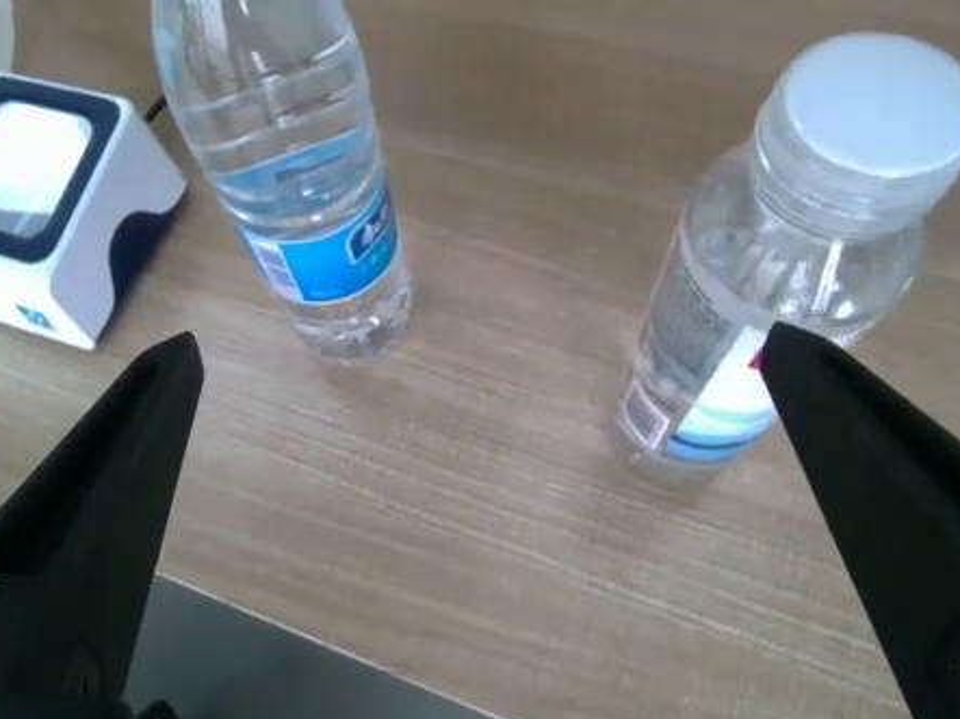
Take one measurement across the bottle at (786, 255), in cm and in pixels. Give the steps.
Physical size ≈ 5.4 cm
Opposite edges: (698, 186), (874, 324)
Apparent size = √((874 − 698)² + (324 − 186)²) = 224 px
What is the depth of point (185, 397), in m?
0.12
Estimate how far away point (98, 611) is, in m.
0.09
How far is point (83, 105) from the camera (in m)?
0.35
